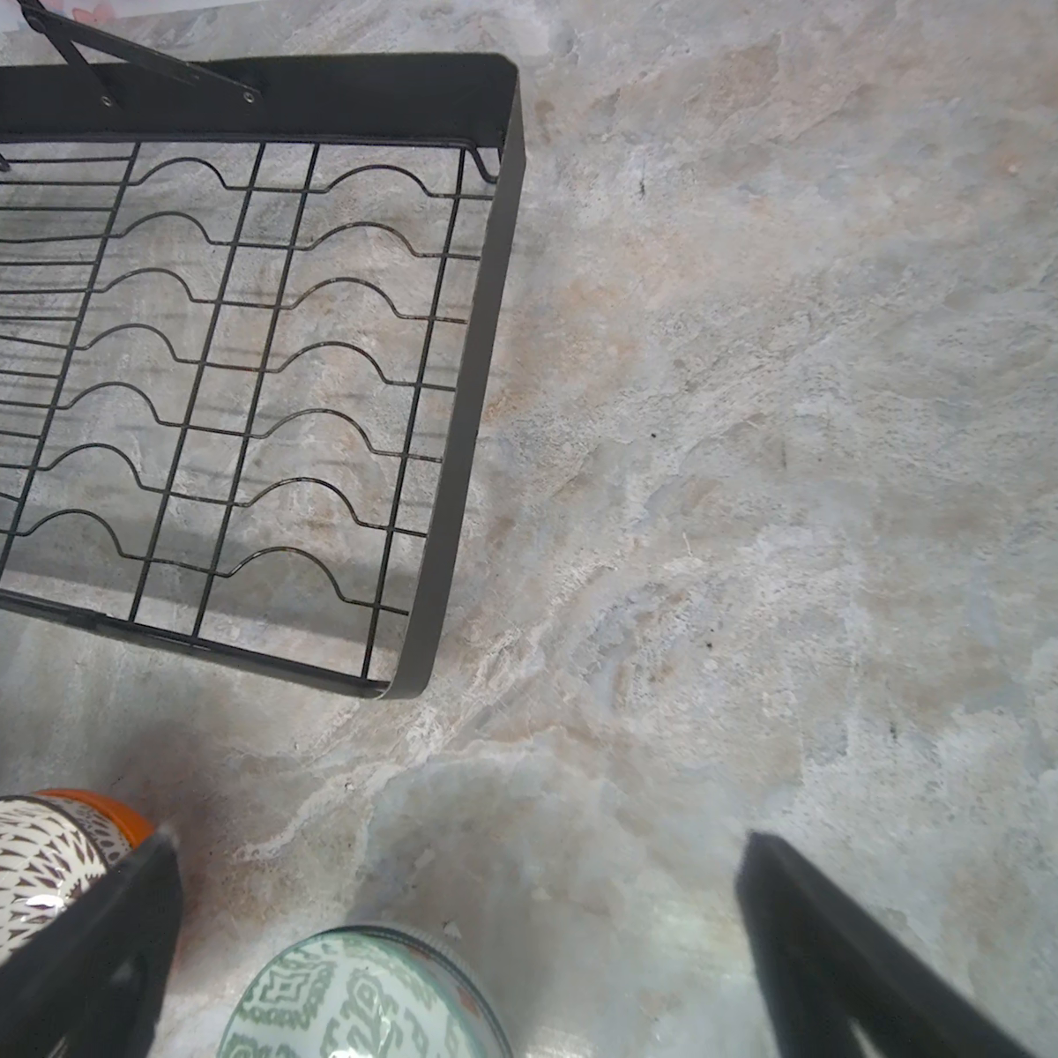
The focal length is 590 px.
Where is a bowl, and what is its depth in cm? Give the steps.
Position in the image: (368, 989)
Edges: (245, 991), (480, 991)
Apparent span = 480 − 245 = 235 px
Physical span ≈ 8.8 cm
Depth = focal length × physical span ÷ apparent span = 590 × 8.8 ÷ 235 = 22.1 cm
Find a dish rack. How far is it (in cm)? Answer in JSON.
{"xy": [110, 398], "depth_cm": 36.0}
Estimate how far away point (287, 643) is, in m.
0.31
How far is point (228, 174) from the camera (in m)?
0.37
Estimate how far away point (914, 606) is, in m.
0.26
